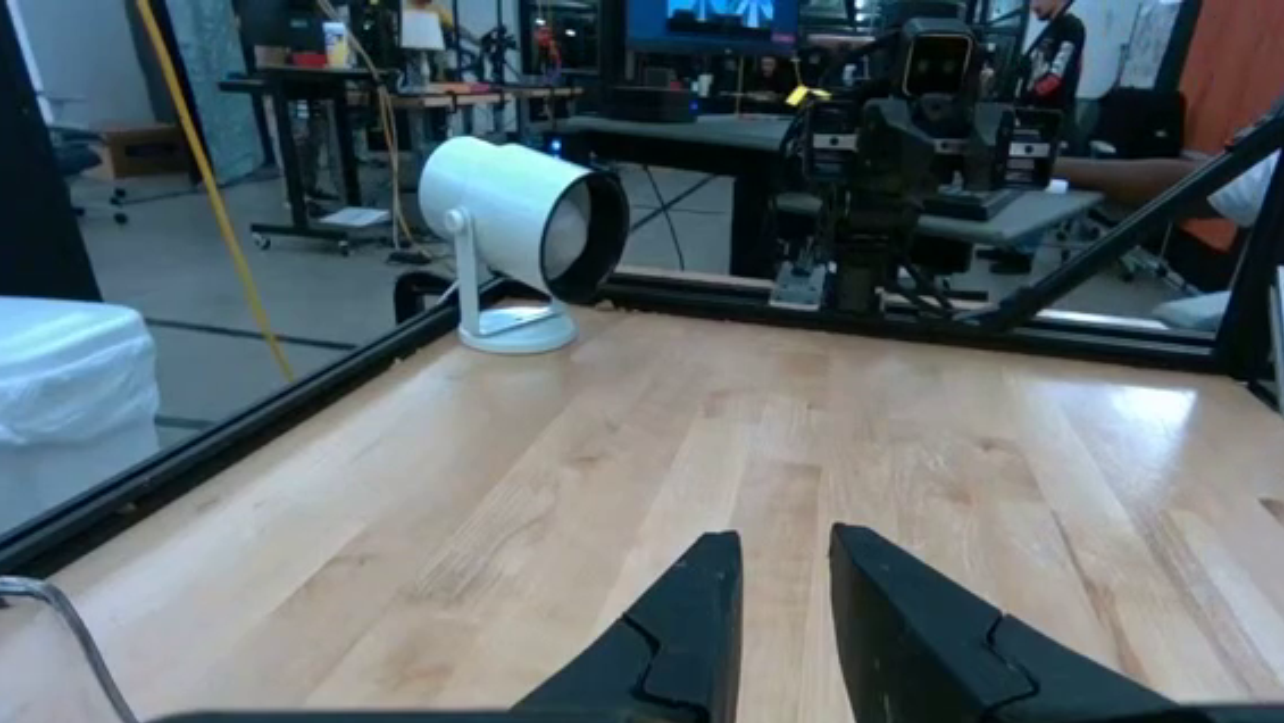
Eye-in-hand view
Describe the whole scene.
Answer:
A black two-fingered gripper reaches over a mostly empty light wooden table with a black frame, and a white spotlight-style lamp stands at the table's far left corner. Behind it is a busy workshop or lab with dark robotic equipment, desks, a screen and a few people. A white lined bin sits beside the table on the left.
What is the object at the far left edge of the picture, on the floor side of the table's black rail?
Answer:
A white bin with a plastic liner
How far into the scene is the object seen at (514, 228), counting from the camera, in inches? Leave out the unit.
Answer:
22.5
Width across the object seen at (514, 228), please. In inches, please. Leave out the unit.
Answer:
5.5
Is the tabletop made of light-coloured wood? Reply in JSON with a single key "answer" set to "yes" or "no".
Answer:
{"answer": "yes"}
